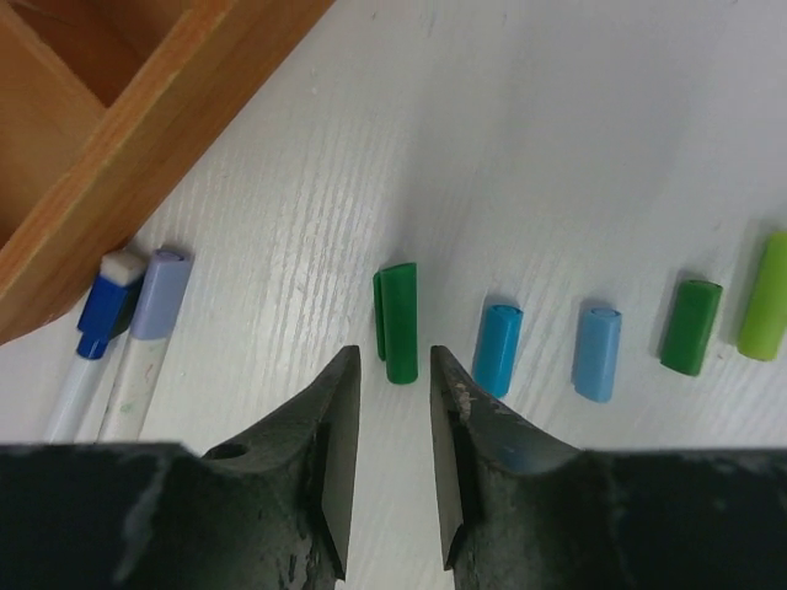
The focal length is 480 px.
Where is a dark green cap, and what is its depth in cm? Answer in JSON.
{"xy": [396, 323], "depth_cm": 15.8}
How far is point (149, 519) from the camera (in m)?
0.032
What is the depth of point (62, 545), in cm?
3.0
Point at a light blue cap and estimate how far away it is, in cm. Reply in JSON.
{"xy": [597, 353], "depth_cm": 15.9}
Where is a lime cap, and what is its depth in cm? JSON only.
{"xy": [765, 312], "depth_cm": 15.3}
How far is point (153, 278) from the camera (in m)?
0.156
